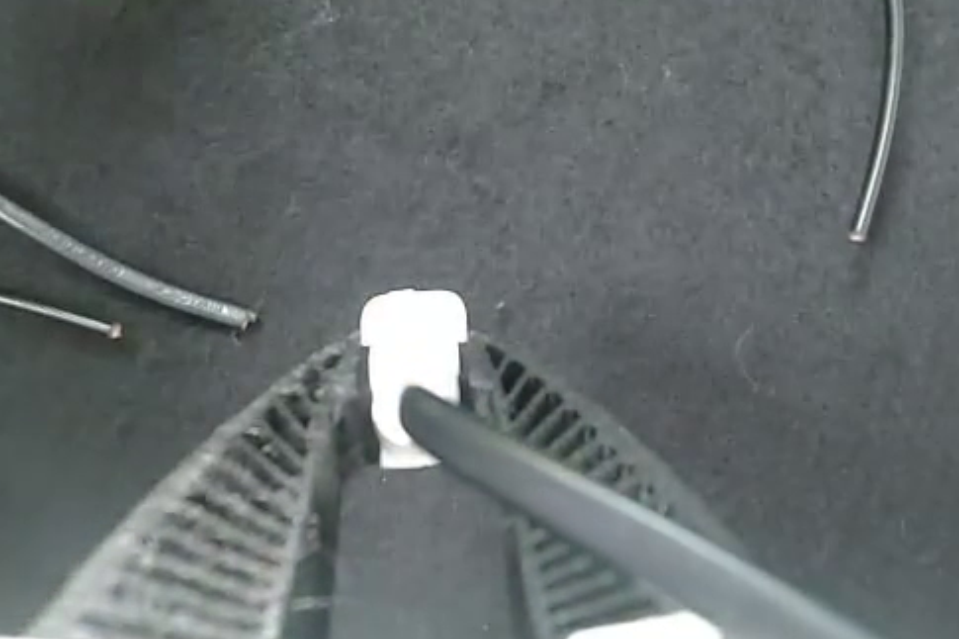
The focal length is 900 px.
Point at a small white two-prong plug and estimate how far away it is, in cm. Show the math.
Location: (408, 380)
Opposite edges: (368, 378), (459, 378)
Span in pixels = 459 - 368 = 91 px
True span ~ 1.3 cm
Depth = focal length * true span / span in pixels = 900 * 1.3 / 91 = 12.9 cm
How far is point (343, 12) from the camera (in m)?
0.199
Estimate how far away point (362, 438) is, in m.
0.119
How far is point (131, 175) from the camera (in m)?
0.191
